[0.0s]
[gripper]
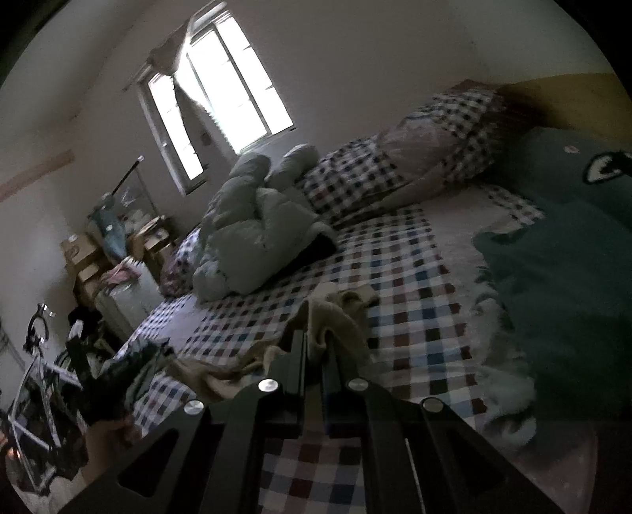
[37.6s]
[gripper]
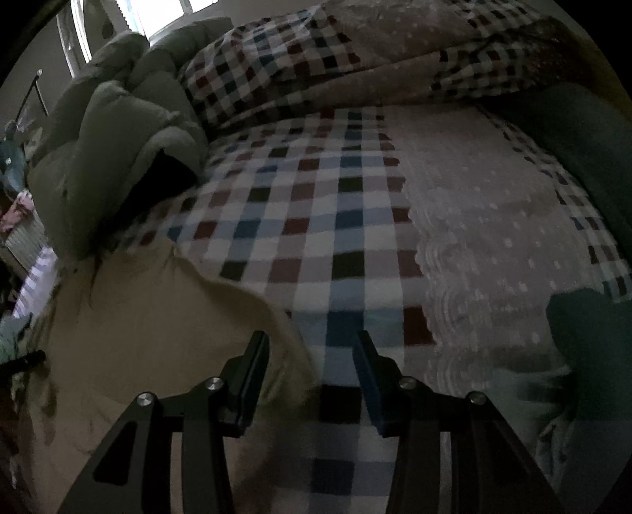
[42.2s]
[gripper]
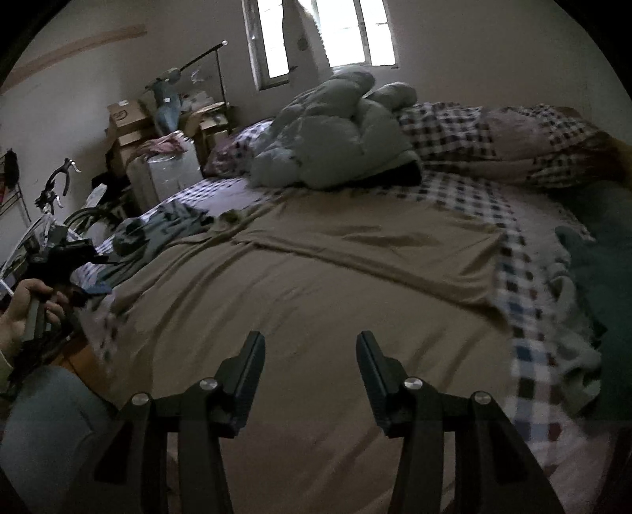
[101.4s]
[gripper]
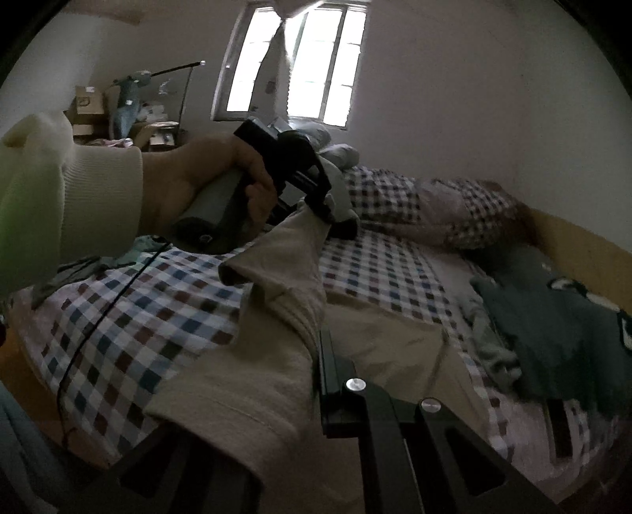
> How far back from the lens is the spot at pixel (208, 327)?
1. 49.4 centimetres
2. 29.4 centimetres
2.
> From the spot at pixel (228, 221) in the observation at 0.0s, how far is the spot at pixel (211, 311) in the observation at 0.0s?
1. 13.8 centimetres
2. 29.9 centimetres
2.
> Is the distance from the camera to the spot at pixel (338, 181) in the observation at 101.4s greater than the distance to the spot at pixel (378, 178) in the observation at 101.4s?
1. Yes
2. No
2.
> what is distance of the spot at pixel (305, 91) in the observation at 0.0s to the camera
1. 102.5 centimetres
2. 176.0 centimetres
1.
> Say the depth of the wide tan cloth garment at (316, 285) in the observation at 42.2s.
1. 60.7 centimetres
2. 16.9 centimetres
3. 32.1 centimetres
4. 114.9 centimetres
3.
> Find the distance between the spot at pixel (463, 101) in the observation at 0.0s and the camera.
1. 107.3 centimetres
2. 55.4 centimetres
2.
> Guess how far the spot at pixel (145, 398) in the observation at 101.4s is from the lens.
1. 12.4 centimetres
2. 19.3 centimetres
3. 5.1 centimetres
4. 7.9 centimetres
2.
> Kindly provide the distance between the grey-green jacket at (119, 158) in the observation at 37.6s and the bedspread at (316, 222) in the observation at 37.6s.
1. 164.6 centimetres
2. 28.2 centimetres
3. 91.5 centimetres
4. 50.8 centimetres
2.
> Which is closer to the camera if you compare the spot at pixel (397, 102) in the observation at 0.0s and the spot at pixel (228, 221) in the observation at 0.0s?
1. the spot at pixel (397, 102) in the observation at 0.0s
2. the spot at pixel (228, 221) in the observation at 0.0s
2.
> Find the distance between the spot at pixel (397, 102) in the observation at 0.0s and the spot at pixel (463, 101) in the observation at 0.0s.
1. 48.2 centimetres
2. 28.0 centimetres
1.
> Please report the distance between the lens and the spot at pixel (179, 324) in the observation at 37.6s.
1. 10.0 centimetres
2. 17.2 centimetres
2.
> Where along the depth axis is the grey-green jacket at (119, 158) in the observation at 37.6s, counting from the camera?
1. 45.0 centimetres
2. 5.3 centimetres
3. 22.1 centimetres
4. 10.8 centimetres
3.
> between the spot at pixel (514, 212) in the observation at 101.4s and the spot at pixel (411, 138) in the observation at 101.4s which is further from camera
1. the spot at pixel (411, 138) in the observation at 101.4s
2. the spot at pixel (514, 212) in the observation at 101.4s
1.
